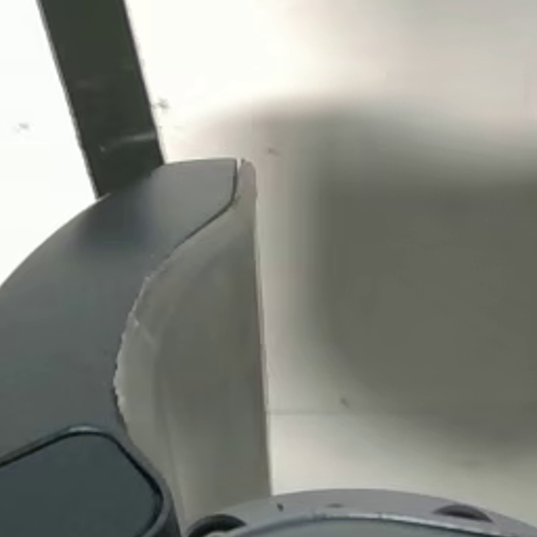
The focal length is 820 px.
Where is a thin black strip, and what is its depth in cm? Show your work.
Position in the image: (82, 13)
Opposite edges: (46, 31), (126, 11)
Size in the image = √((126 − 46)² + (31 − 11)²) = 82 px
Real size ≈ 1.9 cm
Depth = focal length × real size / size in the image = 820 × 1.9 / 82 = 19.0 cm
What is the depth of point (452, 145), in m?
0.183
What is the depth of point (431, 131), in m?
0.182
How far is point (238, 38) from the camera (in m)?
0.178
